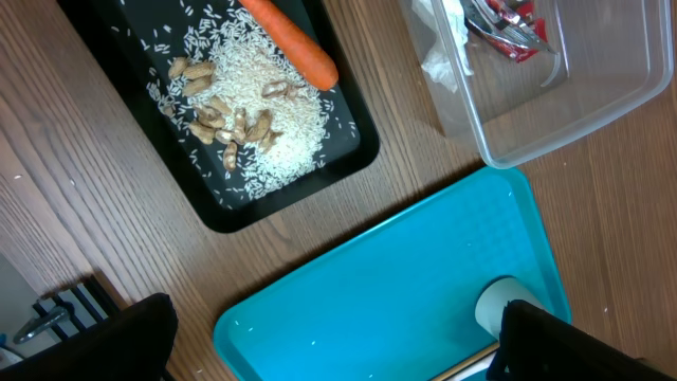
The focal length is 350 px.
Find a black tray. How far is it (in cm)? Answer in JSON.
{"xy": [226, 210], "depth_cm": 35.9}
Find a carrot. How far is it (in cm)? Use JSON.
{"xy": [307, 56], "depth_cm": 30.9}
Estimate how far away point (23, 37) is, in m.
0.288
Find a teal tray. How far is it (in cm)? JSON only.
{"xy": [365, 318], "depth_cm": 42.9}
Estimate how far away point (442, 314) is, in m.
0.448
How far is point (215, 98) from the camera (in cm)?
32.3
